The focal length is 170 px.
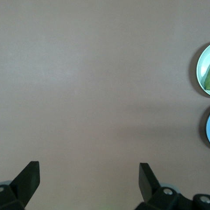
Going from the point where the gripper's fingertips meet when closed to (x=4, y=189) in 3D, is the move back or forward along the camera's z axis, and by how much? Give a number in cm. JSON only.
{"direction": "back", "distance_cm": 5.8}

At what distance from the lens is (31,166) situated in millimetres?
139

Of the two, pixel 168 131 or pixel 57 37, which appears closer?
pixel 57 37

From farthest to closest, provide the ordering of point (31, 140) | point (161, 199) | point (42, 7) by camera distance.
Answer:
point (31, 140) → point (42, 7) → point (161, 199)

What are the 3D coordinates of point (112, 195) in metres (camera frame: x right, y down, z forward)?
(0.028, 0.353, 0.655)

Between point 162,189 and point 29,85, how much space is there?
58.7 cm

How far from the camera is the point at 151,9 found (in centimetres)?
57.4

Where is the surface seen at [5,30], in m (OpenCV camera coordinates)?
(-0.343, -0.256, 0.569)

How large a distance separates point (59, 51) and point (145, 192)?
0.552 meters

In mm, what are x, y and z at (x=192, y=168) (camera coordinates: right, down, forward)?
(335, 244, 650)

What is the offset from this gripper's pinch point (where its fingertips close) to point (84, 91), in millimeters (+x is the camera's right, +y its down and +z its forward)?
(-58, -111, 439)

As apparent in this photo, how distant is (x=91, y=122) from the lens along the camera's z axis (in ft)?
2.024

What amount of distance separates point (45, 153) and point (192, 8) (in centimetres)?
72.8

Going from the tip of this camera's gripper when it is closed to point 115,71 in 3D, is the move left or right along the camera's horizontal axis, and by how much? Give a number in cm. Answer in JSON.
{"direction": "right", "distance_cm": 5.0}

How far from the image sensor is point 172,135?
63.1cm

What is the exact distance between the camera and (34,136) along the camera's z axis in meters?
0.618

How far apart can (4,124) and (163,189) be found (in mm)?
648

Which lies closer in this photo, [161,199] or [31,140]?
[161,199]

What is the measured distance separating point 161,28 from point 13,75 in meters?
0.542

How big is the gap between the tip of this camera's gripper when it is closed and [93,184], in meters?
0.544

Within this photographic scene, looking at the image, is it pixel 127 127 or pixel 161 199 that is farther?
pixel 127 127

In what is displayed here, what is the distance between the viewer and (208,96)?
0.617m

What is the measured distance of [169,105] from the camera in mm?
617

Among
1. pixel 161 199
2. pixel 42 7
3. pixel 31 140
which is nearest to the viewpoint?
pixel 161 199

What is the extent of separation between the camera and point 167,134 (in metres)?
0.630

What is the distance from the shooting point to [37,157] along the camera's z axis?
2.063ft

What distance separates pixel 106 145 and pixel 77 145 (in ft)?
0.352
